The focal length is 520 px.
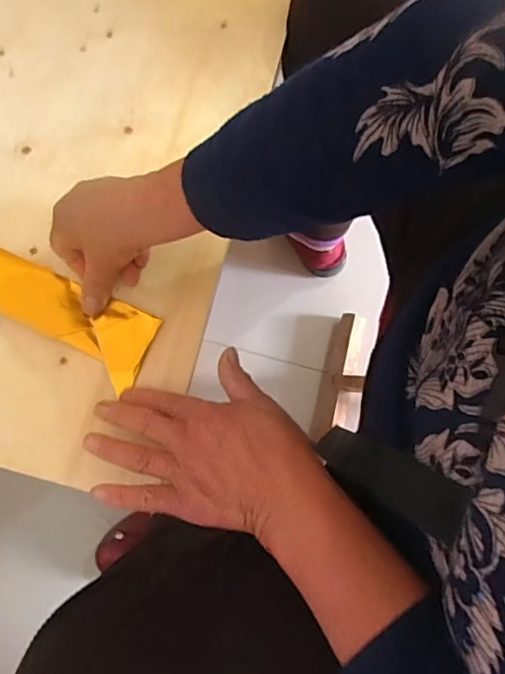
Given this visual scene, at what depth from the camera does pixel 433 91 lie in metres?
0.227

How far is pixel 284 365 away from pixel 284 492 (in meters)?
0.512

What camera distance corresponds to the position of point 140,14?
0.477m

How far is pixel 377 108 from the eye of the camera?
0.783 ft

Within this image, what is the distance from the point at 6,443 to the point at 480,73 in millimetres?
383

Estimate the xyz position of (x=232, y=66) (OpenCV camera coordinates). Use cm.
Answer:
(-2.0, -25.9, 47.5)

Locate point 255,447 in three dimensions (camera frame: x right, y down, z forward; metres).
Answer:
(0.001, 0.068, 0.341)

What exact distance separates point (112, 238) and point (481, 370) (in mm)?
236

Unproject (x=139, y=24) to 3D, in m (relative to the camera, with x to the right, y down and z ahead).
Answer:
(-0.110, -0.303, 0.475)

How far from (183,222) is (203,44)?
261 mm

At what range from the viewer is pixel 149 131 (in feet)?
1.495

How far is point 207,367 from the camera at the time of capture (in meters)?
0.819

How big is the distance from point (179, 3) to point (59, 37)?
0.395ft

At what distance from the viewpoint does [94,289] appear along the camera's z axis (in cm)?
39.7

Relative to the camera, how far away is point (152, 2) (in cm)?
48.0

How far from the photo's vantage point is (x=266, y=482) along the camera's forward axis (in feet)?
1.087

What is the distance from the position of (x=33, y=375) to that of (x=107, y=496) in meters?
0.119

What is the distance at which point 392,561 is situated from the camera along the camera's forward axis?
1.017 feet
